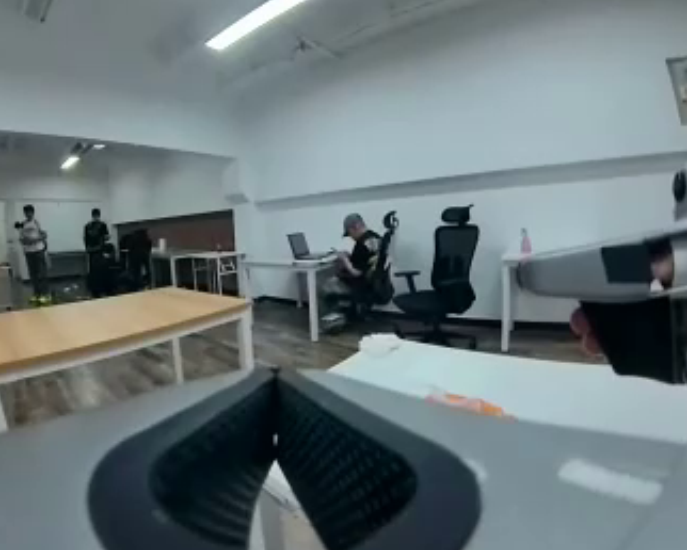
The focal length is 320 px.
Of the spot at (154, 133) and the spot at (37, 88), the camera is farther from the spot at (154, 133).
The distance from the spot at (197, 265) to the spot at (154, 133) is 2.17 m.
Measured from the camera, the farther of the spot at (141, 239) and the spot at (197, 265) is the spot at (197, 265).
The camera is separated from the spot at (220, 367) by 2.26 m.
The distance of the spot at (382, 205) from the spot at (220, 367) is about 2.05 m.
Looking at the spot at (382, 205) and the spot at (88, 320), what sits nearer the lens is the spot at (88, 320).
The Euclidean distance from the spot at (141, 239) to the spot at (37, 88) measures 2.24 m.
